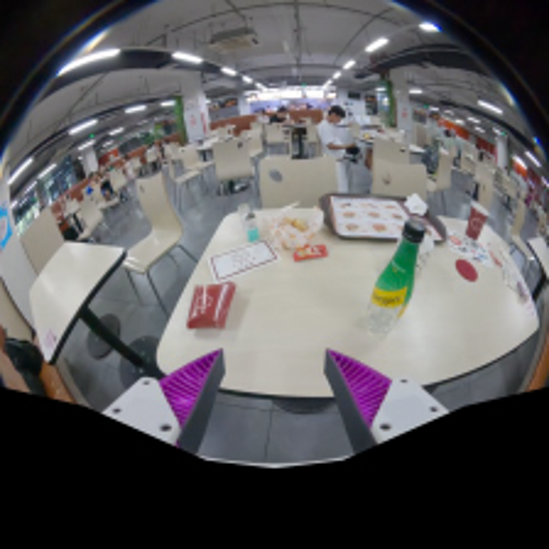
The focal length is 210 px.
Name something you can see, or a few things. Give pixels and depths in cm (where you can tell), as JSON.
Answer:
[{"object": "small red cup", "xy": [479, 224]}, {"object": "red packet", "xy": [212, 305], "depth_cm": 40.7}, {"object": "white sheet", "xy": [241, 258], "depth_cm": 55.2}, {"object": "pale round worktop", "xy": [319, 332], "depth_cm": 37.6}]

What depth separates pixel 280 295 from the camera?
0.451 m

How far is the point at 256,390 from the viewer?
0.307 metres

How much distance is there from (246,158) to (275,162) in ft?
3.860

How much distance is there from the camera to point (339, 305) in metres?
0.415

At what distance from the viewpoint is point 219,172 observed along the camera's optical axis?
6.121ft

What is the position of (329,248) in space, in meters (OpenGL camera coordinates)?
(0.141, 0.064, -0.547)

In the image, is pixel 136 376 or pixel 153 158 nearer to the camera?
pixel 136 376

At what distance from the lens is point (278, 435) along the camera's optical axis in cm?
81.1

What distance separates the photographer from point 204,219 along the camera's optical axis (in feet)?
7.732

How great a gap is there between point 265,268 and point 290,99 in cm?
734.1

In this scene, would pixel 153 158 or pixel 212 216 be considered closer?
pixel 212 216

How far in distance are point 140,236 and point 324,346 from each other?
2785 mm

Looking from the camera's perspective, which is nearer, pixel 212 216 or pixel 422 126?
pixel 212 216

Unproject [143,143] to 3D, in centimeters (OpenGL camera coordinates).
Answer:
(-476.9, 467.8, -545.1)

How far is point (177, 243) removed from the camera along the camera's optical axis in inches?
49.13

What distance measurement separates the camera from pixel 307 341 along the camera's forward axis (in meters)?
0.365

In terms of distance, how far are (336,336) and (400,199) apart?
2.151ft
